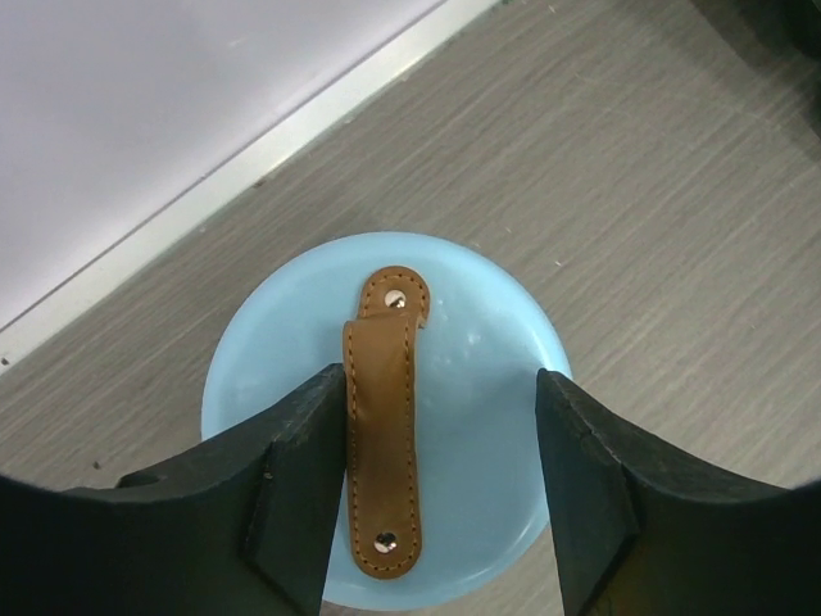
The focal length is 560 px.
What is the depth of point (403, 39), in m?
0.334
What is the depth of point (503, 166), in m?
0.332
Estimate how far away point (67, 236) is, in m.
0.290
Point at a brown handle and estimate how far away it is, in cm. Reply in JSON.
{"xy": [381, 425], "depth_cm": 14.7}
